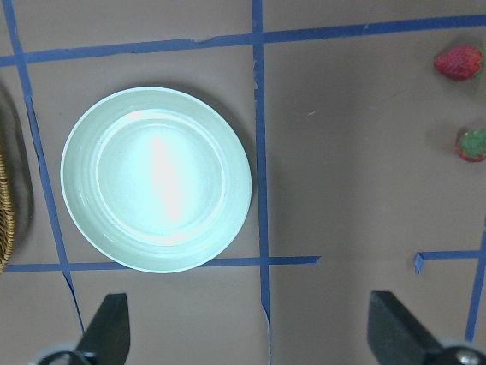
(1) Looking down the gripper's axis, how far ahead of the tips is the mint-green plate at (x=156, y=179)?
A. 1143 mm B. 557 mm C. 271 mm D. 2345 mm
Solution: C
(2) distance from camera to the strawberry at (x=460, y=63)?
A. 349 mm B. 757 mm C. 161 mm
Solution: A
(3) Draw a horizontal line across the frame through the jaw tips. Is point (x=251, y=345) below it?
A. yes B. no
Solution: A
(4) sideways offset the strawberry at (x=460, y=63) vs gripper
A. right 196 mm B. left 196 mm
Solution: A
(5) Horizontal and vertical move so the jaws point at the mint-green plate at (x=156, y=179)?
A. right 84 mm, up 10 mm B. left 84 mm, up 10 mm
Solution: B
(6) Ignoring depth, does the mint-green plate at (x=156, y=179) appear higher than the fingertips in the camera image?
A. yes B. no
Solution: A
